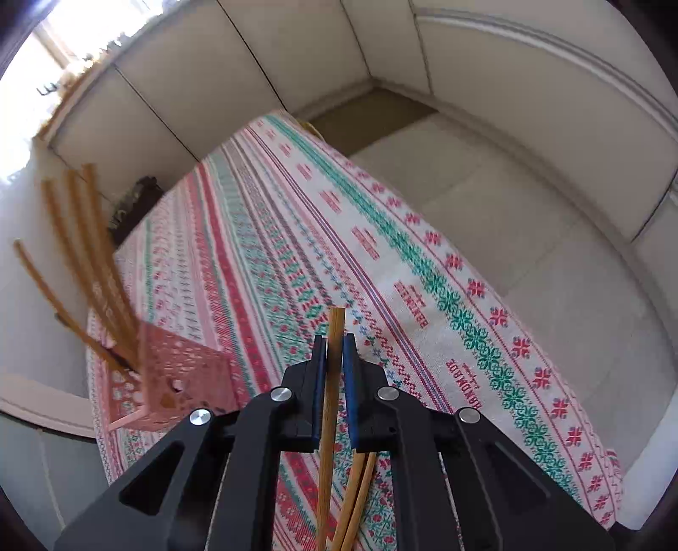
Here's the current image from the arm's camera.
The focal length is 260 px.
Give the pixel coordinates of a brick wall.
There isn't a brick wall in this view.
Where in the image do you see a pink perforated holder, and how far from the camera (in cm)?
(169,372), 15cm
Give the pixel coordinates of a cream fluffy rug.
No cream fluffy rug in view, so I can't say.
